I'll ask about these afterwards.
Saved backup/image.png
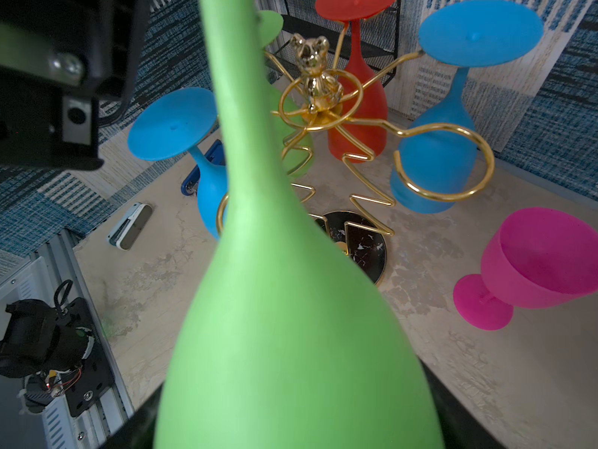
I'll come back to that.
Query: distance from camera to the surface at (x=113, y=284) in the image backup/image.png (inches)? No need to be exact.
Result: 21 inches
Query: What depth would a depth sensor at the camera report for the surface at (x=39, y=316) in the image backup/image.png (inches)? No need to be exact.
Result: 15 inches
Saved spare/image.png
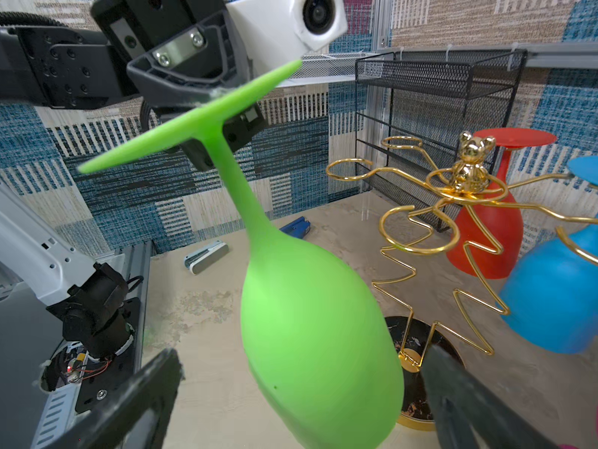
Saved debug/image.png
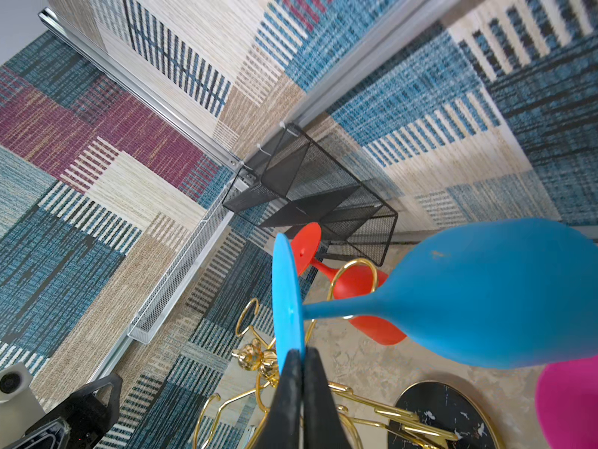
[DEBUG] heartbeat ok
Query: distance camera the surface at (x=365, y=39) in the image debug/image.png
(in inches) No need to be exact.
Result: 11 inches
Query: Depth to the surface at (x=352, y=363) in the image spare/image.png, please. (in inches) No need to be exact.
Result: 4 inches
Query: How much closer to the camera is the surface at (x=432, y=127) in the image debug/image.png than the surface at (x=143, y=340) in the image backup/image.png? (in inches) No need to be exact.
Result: 3 inches
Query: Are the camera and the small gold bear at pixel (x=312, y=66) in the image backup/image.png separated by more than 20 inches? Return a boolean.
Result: false
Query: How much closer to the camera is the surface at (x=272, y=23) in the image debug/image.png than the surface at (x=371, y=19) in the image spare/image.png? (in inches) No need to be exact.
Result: 14 inches
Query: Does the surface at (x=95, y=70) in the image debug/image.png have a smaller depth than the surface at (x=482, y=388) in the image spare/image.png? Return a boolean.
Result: false
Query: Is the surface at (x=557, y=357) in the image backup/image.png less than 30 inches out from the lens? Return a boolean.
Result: true
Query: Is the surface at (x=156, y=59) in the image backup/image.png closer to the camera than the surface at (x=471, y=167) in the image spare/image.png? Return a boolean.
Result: false
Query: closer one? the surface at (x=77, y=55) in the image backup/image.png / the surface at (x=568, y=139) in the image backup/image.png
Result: the surface at (x=77, y=55) in the image backup/image.png
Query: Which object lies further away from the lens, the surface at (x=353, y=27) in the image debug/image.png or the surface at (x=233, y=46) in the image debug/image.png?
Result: the surface at (x=233, y=46) in the image debug/image.png
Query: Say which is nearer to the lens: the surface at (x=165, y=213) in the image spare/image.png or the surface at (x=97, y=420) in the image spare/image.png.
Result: the surface at (x=97, y=420) in the image spare/image.png
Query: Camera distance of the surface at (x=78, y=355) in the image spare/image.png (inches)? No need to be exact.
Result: 17 inches
